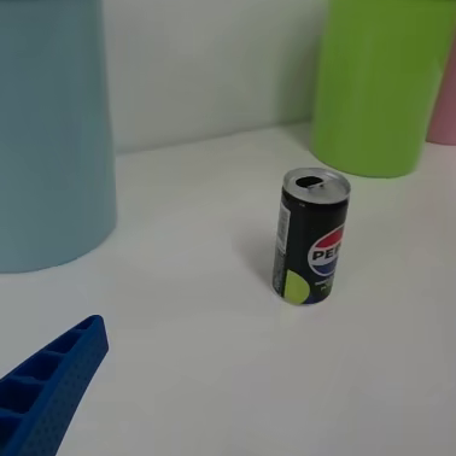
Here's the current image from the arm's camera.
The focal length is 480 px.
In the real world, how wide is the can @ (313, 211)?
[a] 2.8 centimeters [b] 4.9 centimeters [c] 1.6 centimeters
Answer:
[b]
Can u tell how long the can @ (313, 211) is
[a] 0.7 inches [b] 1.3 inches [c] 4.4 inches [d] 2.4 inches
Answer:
[c]
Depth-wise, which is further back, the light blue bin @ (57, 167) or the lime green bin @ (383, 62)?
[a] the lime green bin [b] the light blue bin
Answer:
[a]
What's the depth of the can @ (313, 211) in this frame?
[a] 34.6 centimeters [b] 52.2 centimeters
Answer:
[a]
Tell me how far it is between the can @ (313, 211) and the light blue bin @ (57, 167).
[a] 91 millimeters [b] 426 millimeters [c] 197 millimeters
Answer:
[c]
